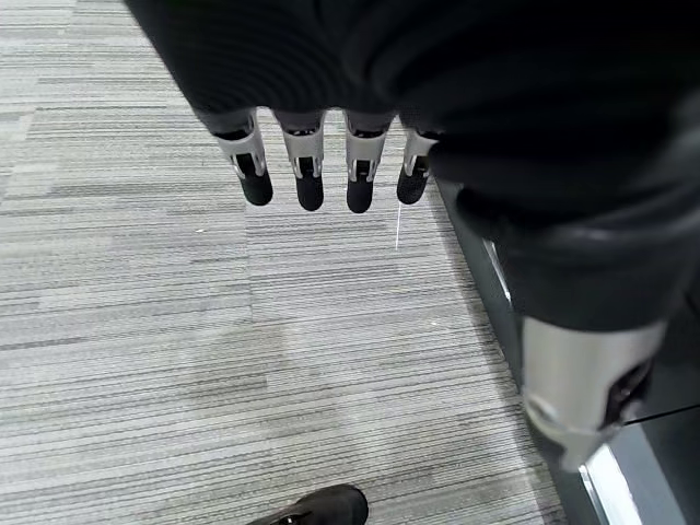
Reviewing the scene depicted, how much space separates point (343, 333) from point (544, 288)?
0.58 m

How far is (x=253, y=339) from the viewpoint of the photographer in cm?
60.0

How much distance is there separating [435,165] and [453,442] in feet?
1.97

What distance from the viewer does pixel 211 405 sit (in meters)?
0.54

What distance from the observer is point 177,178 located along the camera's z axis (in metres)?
0.74

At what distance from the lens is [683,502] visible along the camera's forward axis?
1.407ft

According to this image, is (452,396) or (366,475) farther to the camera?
(452,396)

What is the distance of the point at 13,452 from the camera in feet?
1.55

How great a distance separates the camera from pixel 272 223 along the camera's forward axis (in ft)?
2.38

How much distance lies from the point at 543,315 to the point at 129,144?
946mm

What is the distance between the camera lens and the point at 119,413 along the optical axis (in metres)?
0.52

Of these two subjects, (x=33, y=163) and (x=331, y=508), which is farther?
(x=33, y=163)

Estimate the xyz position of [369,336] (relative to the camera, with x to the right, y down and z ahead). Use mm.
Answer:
(22, 102, 636)

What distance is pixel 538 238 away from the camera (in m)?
0.05

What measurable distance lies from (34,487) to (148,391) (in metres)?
0.18

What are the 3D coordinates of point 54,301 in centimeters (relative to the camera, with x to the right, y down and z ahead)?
(-51.4, 3.3, 57.9)

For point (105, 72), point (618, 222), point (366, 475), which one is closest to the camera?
point (618, 222)

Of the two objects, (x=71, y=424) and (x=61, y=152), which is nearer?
(x=71, y=424)

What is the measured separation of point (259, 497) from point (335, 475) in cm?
11.2

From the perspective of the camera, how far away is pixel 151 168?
0.75m

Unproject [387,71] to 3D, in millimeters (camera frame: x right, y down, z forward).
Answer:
(5, -31, 51)

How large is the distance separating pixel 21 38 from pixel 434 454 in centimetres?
144.4

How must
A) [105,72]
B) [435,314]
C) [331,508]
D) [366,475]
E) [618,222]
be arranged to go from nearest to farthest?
[618,222] < [331,508] < [366,475] < [435,314] < [105,72]
